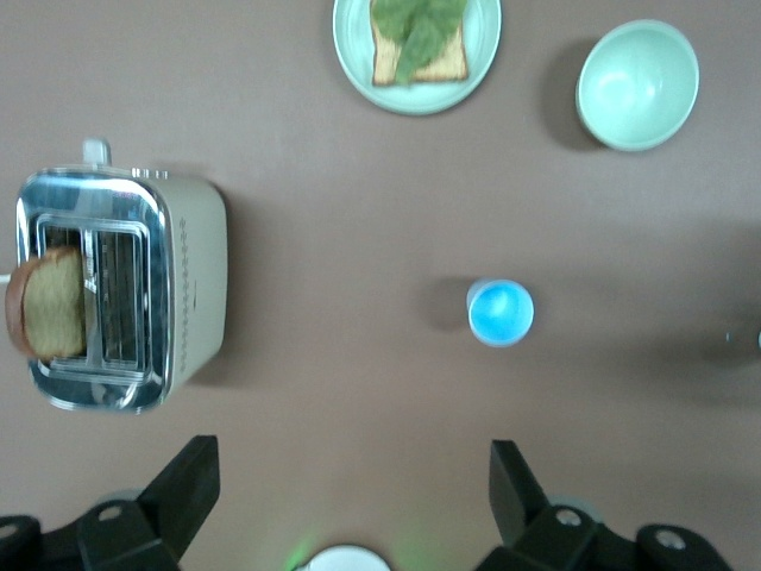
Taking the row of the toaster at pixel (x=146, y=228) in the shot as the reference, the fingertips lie below it.
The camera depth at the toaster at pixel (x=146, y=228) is 444 millimeters.
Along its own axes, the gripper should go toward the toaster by 220 millimeters left and 97 millimeters up.
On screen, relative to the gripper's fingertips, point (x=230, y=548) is lower.
